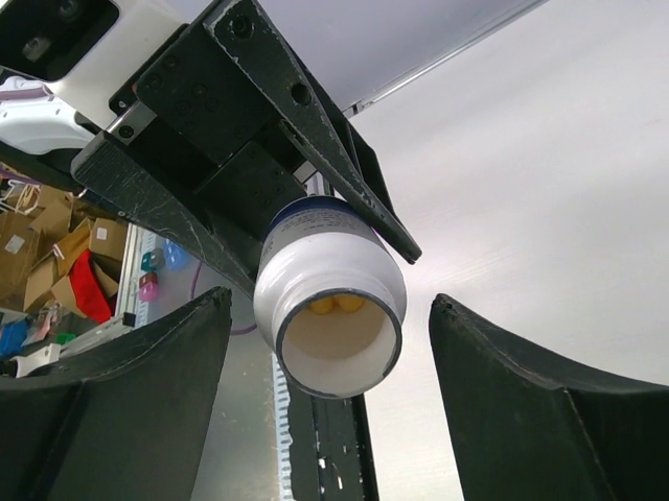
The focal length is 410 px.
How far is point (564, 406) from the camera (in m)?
0.060
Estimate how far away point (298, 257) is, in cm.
12.1
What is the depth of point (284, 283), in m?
0.120
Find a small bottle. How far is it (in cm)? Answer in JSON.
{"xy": [330, 291], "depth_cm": 10.7}
